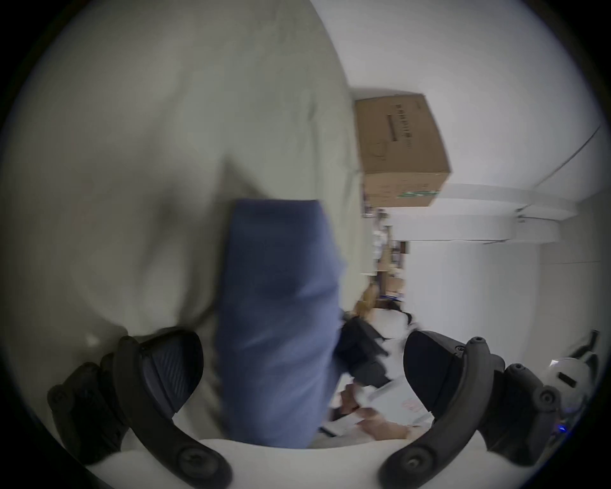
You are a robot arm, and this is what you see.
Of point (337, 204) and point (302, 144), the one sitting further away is point (337, 204).
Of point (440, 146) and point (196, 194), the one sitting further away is point (440, 146).
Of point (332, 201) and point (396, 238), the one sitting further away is point (396, 238).
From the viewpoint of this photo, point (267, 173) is 0.121 m away.
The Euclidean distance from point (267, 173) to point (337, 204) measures 0.200 m.
